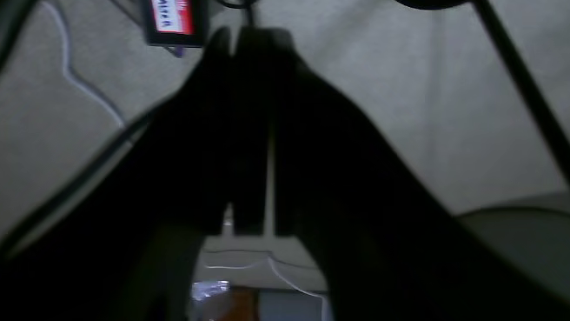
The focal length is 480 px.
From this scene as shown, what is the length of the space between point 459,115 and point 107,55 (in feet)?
2.076

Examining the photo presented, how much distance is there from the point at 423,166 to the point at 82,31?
697mm

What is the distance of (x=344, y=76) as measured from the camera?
80.9cm

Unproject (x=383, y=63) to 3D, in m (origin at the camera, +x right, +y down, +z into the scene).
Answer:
(0.163, -0.162, 0.790)

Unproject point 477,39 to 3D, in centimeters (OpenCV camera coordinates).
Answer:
(30.2, -19.1, 74.9)

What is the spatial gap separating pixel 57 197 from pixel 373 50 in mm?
795

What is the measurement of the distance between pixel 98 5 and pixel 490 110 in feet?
2.285

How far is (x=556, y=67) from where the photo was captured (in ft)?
2.608

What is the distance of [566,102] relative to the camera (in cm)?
85.7

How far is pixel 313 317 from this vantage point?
1.550 meters

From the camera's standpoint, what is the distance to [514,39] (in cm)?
74.9

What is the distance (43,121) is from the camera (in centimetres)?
89.6

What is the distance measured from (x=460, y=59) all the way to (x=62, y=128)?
2.434 ft

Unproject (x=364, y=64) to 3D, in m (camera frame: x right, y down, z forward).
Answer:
(0.131, -0.160, 0.789)

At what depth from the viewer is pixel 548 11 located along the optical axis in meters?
0.711

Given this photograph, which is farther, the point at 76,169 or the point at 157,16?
the point at 76,169

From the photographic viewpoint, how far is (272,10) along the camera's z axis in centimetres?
70.2

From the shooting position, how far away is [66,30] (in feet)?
2.397

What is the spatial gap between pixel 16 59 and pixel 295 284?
1045mm
